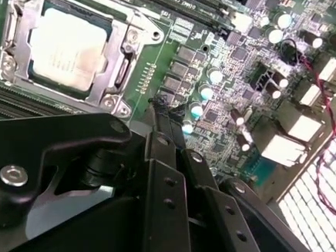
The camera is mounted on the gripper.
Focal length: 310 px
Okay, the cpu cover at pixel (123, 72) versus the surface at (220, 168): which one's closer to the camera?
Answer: the cpu cover at pixel (123, 72)
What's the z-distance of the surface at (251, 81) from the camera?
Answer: about 209 mm
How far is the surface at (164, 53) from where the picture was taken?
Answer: about 198 mm
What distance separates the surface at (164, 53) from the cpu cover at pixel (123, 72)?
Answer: about 29 mm
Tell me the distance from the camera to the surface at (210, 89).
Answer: about 203 mm
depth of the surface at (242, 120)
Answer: about 210 mm
